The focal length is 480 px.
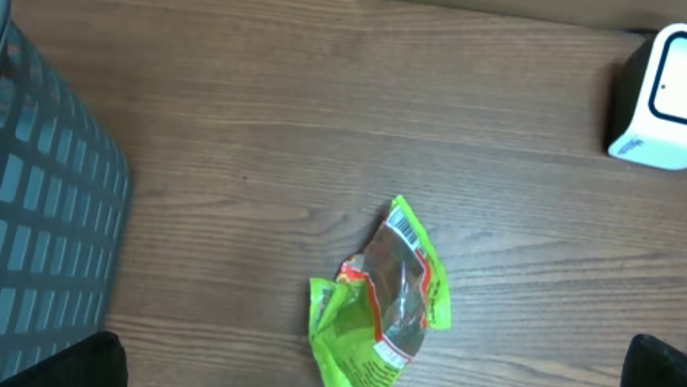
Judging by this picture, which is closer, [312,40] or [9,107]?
[9,107]

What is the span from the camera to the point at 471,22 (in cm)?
53.7

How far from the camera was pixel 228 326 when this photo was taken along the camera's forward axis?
0.458 meters

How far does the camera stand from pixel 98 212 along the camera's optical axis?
40.7 cm

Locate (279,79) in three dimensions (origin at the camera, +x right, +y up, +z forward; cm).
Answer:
(-6.9, 12.4, 52.1)

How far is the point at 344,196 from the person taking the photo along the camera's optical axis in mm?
489

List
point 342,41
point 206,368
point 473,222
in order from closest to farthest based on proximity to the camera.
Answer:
point 206,368 < point 473,222 < point 342,41

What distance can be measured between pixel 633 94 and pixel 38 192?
52.1cm

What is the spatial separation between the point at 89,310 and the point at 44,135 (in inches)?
6.81

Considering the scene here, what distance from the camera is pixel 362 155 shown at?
0.499m

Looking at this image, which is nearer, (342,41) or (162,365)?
(162,365)

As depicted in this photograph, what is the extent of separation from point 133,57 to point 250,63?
12.7 centimetres

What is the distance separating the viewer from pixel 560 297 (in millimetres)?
462

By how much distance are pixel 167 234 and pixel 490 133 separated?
1.153 ft

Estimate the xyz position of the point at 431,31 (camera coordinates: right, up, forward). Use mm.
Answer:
(100, 185, 535)

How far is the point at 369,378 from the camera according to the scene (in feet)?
1.320

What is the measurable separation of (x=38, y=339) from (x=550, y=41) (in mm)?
562

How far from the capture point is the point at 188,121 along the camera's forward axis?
1.670ft

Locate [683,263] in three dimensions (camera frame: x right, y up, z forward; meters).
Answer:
(0.353, -0.073, 0.469)

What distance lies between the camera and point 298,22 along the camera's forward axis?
0.537 metres

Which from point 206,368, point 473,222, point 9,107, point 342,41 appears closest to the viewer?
point 9,107

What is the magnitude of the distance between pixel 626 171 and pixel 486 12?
23.8 centimetres

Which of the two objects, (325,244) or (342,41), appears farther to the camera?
(342,41)
